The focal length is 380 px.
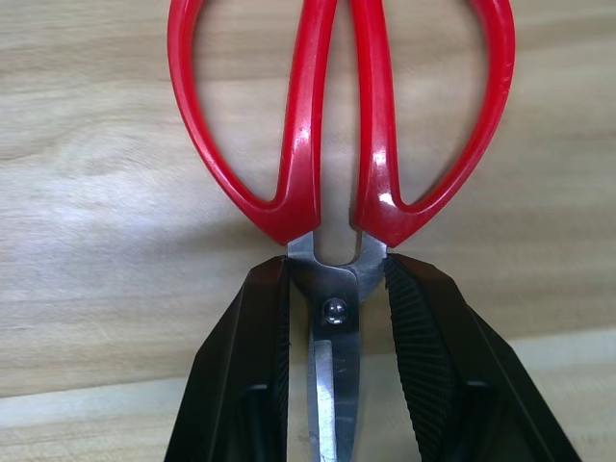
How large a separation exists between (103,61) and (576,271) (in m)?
0.145

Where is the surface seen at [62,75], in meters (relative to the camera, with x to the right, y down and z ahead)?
(-0.065, -0.042, 0.099)

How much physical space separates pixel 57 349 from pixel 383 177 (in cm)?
10.2

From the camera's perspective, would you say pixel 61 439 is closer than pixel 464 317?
No

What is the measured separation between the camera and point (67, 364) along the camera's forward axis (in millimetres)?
106

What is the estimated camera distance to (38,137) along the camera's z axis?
0.100 m

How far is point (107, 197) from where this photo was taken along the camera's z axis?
102 millimetres

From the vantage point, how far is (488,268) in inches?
4.21

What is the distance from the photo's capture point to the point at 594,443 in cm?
11.7

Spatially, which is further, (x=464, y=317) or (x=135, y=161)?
(x=135, y=161)

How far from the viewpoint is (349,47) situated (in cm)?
10.0

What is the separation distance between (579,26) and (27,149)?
154 mm

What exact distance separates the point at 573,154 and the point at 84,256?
140 mm

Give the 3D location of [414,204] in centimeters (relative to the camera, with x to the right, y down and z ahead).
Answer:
(2.8, -0.7, 10.1)

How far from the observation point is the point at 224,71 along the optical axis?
0.327ft

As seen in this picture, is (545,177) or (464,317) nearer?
(464,317)

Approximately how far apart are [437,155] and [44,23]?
0.359 ft

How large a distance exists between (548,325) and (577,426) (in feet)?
0.114

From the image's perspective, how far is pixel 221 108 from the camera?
100 mm

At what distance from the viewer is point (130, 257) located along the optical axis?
104mm

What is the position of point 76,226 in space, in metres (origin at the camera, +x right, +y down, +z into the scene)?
(-0.063, -0.002, 0.102)
